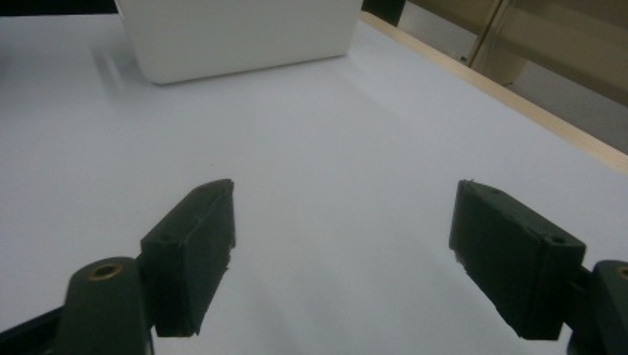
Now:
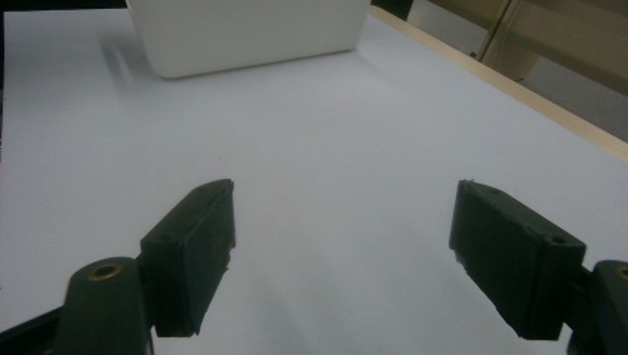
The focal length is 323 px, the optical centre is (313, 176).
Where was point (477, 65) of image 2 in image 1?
[467, 70]
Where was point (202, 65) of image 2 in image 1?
[193, 71]
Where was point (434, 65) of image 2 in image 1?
[424, 71]
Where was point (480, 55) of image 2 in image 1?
[470, 60]
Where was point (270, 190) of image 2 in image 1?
[262, 195]
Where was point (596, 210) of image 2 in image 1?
[582, 212]
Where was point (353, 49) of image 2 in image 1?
[344, 54]
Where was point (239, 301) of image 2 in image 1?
[231, 306]
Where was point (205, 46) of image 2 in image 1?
[196, 52]
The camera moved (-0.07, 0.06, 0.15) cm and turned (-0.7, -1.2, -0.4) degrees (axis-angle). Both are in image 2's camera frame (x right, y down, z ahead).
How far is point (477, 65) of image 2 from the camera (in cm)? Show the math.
In image 1: (467, 70)
Lens distortion: small
Corrected for the turn = (467, 70) rotated by (0.7, 1.2, 0.4) degrees = (477, 66)
Parallax in y = 66 - 65 = 1 px, too small to triangulate
Depth by eye: about 50.6 cm
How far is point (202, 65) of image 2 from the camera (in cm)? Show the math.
In image 1: (193, 71)
Lens distortion: small
Corrected for the turn = (193, 71) rotated by (0.7, 1.2, 0.4) degrees = (201, 67)
Parallax in y = 67 - 65 = 2 px, too small to triangulate
Depth by eye: about 34.1 cm
